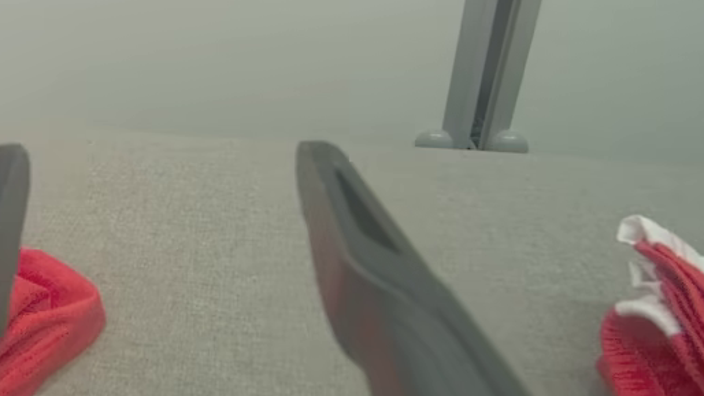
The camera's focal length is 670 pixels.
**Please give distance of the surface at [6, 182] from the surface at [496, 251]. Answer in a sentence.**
A string stretched from the surface at [6, 182] to the surface at [496, 251] would measure 30.9 cm.

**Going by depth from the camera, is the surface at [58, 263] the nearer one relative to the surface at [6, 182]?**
No

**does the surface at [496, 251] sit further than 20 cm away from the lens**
Yes

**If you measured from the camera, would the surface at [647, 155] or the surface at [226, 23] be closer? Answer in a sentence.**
In this photo, of the surface at [647, 155] and the surface at [226, 23], the one closer to the camera is the surface at [226, 23].

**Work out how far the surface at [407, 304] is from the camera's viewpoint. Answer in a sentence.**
The distance between the lens and the surface at [407, 304] is 8.1 cm.

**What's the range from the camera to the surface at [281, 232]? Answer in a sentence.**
In this image, the depth of the surface at [281, 232] is roughly 35.9 cm.

